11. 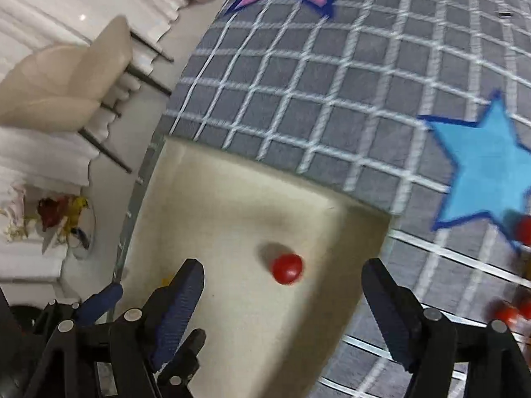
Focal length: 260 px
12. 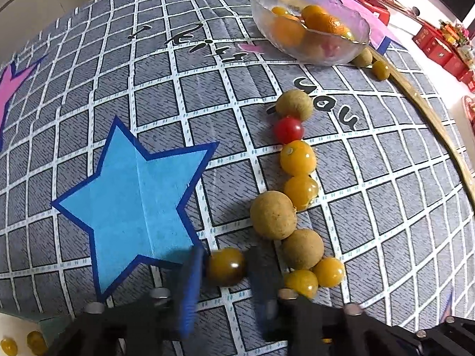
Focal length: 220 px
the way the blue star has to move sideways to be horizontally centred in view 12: right.
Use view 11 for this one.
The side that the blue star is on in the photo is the right.
